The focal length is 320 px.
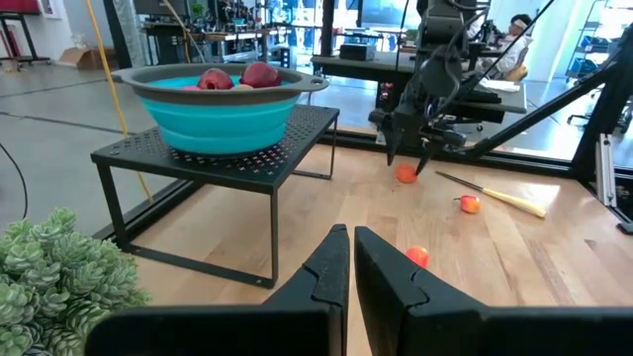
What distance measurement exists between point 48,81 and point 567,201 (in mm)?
6530

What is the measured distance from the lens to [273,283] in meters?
0.364

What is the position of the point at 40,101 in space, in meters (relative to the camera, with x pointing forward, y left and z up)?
(4.064, 3.581, 1.024)

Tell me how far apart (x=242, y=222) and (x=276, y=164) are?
171mm

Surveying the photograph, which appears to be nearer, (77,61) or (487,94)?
(487,94)

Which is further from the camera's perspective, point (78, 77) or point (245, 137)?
point (78, 77)

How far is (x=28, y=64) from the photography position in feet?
18.675

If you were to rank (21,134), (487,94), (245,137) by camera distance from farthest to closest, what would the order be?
(21,134) → (487,94) → (245,137)

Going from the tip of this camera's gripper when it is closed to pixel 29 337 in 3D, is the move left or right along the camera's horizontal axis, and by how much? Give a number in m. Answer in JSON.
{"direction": "left", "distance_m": 0.175}

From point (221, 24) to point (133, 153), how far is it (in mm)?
4919

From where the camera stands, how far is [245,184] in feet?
1.020

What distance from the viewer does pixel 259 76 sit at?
40.1 centimetres

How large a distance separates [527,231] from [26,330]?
1.920ft

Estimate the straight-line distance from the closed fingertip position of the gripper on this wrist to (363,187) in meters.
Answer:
0.498

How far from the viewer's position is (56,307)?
7.77 inches

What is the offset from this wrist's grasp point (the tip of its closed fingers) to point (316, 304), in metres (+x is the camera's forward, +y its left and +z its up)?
(-0.052, 0.011, -0.003)

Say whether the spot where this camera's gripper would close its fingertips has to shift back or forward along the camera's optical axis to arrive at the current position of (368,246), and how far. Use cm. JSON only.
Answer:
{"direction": "back", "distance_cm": 2.2}

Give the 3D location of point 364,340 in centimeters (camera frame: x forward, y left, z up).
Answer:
(30.9, -4.4, -15.5)

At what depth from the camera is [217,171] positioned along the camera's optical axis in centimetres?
32.3

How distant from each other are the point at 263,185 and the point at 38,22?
7335mm

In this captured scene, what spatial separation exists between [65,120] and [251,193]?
3.990 meters

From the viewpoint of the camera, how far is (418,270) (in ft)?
0.240

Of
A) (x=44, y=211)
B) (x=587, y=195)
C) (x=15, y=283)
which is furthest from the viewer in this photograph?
(x=44, y=211)

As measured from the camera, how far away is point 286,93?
1.016 feet

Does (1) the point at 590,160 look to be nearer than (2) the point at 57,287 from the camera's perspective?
No

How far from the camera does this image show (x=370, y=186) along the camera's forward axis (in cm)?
60.8

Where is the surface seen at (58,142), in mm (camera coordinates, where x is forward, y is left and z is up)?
(2913, 2394, 352)
